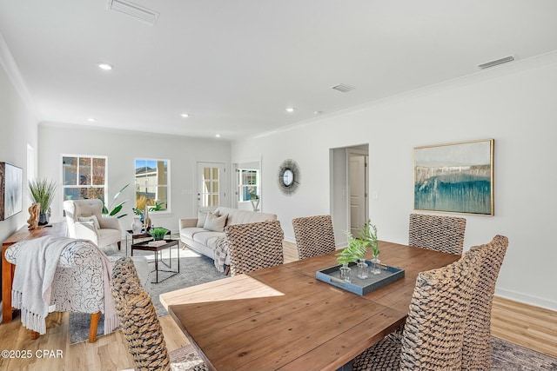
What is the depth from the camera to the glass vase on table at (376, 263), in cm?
178.0
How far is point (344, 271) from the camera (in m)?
1.64
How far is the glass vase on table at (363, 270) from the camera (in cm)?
173.1
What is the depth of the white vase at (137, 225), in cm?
446.9
